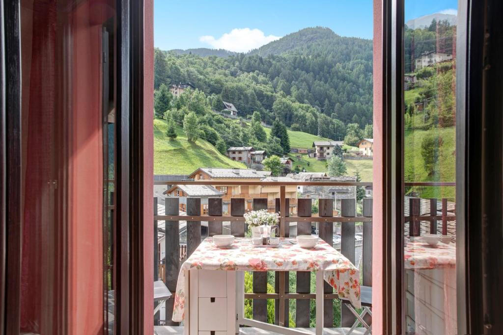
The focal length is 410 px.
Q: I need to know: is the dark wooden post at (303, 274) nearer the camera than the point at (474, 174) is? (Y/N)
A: N
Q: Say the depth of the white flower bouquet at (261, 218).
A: 279 cm
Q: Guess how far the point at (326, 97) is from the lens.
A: 356 cm
